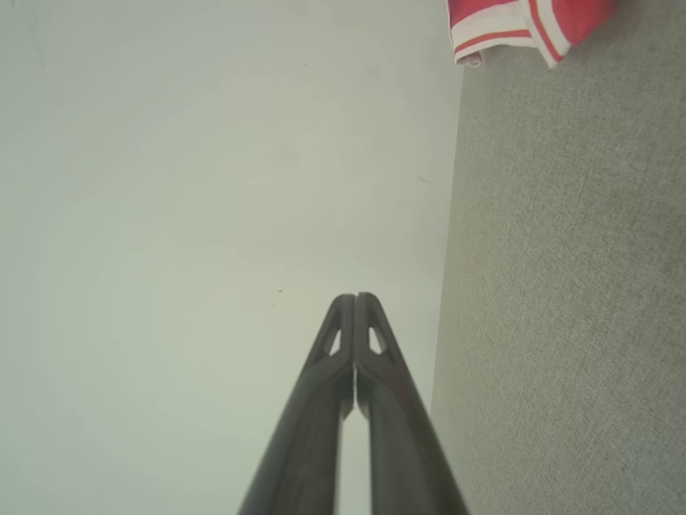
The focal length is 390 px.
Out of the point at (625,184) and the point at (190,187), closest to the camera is the point at (625,184).
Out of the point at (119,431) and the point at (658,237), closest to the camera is the point at (658,237).
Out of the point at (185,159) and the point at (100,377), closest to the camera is the point at (185,159).
